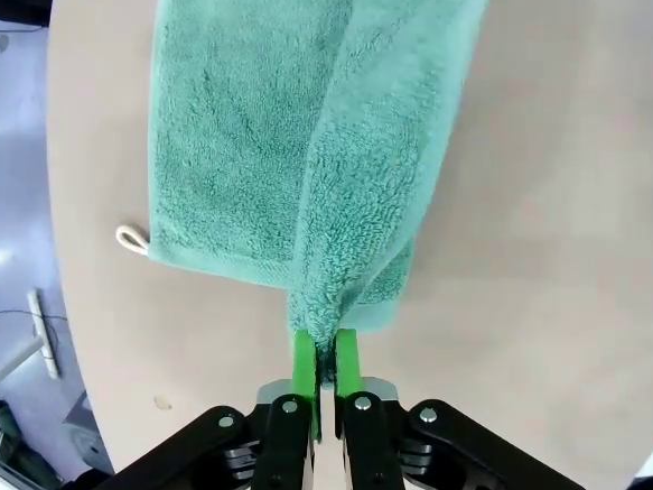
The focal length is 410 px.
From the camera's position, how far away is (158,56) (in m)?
0.237

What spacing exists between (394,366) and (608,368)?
178 millimetres

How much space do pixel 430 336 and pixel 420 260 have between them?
0.058m

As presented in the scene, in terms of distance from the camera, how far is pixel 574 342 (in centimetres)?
25.7

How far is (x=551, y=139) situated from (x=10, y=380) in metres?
2.835

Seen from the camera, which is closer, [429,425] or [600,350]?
[429,425]

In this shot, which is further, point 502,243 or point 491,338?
point 491,338

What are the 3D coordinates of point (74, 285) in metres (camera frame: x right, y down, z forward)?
(-0.227, 0.036, 0.317)

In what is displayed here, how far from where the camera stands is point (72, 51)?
0.245 metres

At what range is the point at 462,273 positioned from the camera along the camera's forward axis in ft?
0.833

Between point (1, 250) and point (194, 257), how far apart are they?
1927mm

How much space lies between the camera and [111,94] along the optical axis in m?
0.252

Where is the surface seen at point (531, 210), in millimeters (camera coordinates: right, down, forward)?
(129, -22, 233)

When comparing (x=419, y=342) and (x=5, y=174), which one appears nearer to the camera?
(x=419, y=342)

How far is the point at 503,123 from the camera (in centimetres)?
21.9

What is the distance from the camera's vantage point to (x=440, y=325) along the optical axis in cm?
26.9

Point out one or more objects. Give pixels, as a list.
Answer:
- towel (307,139)

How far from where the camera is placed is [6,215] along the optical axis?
4.726 ft
